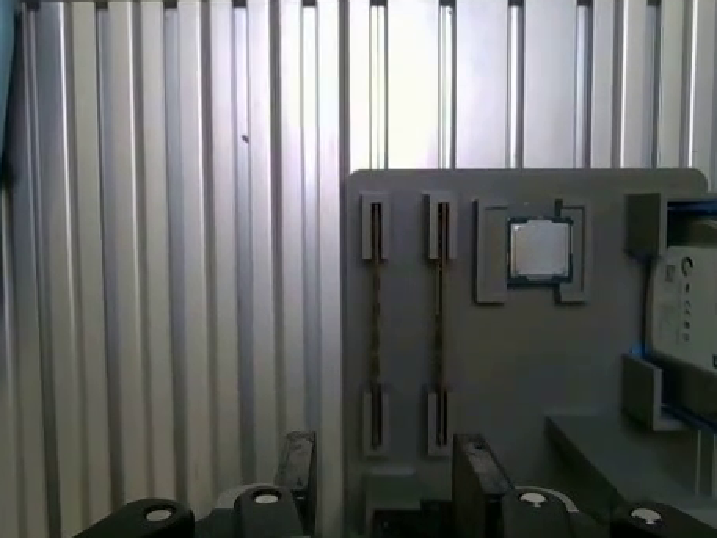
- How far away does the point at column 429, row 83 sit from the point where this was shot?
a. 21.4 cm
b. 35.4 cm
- b. 35.4 cm
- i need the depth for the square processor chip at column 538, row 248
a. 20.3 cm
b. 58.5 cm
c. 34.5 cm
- c. 34.5 cm
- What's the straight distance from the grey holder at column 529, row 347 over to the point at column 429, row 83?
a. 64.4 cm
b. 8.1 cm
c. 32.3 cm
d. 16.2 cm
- d. 16.2 cm
